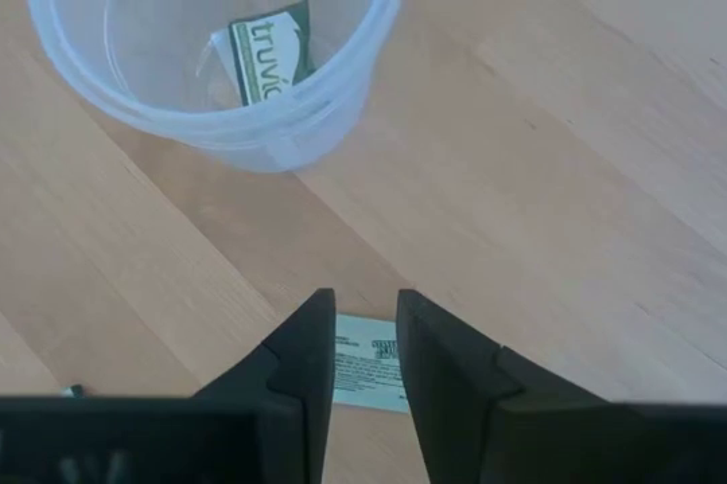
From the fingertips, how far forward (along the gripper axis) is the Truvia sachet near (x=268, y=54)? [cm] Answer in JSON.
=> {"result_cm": 12.0}
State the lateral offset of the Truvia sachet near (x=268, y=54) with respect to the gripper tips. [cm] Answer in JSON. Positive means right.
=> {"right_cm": -3.4}
